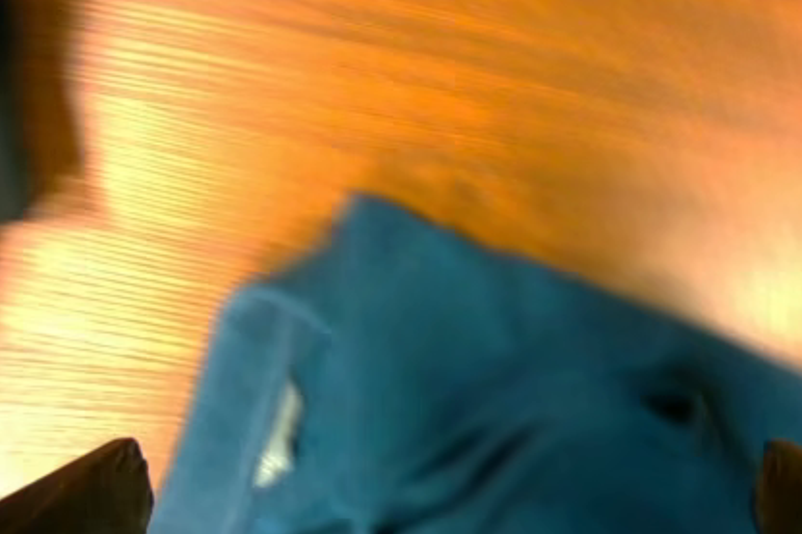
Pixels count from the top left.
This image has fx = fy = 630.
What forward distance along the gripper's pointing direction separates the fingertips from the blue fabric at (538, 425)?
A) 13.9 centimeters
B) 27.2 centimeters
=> A
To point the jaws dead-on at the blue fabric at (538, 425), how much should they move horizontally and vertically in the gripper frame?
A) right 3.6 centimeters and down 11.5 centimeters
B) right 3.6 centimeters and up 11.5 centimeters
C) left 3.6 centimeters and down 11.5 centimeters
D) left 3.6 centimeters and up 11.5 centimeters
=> A
